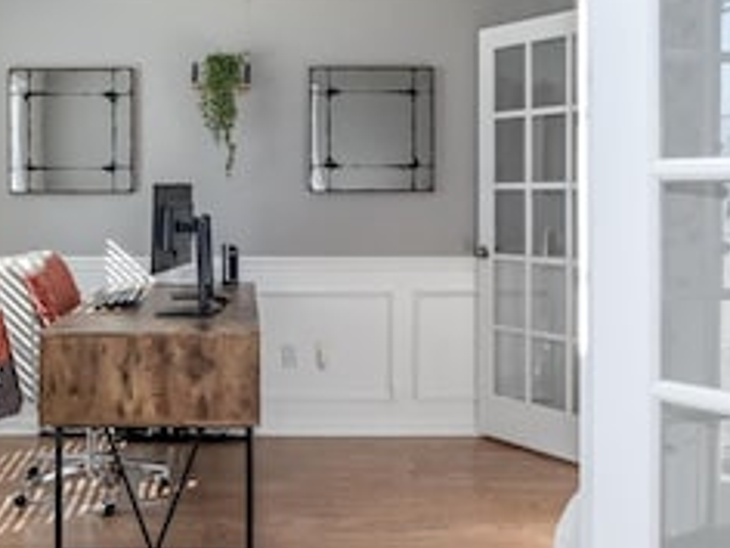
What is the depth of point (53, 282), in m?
3.812
